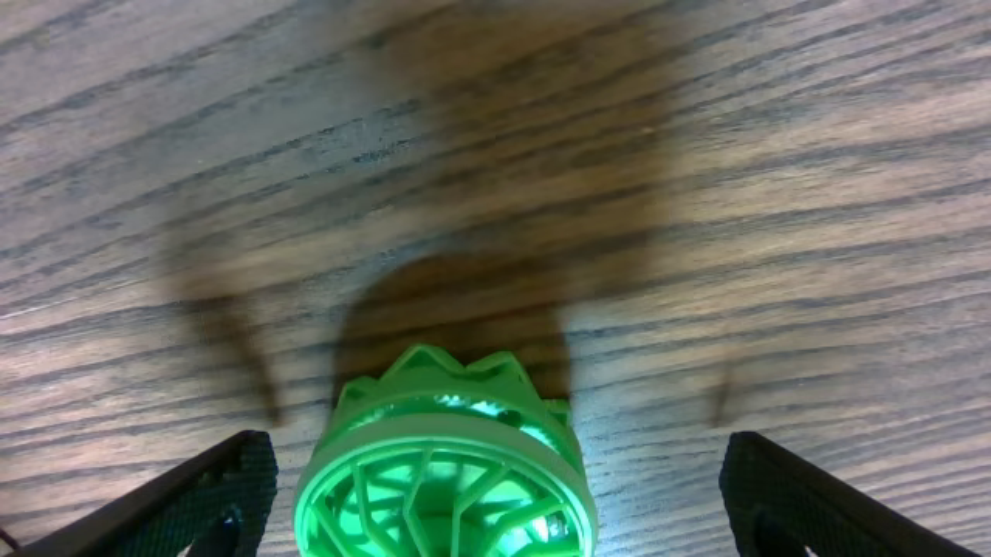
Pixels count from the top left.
sideways move to the green finned wheel toy located at column 445, row 471: Left by 0.007m
